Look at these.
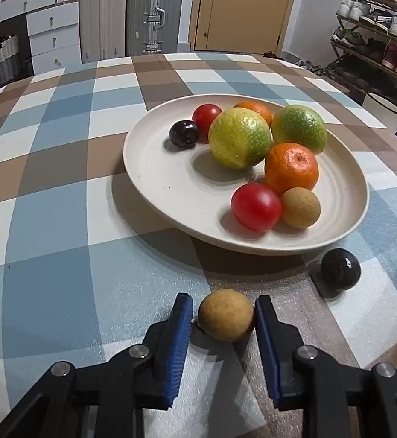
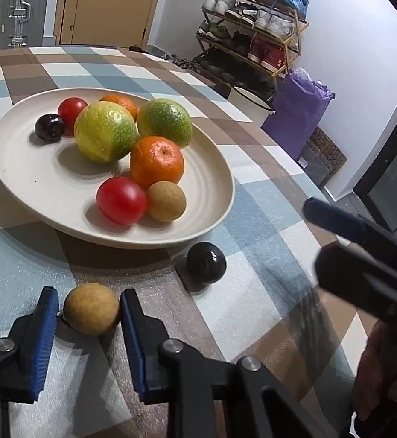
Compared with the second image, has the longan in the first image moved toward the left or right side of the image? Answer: Right.
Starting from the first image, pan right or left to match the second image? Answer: Right.
